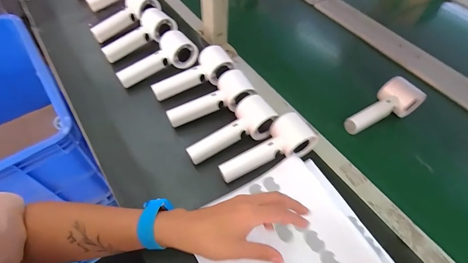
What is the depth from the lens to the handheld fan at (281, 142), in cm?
42.4
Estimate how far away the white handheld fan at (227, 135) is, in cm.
44.1
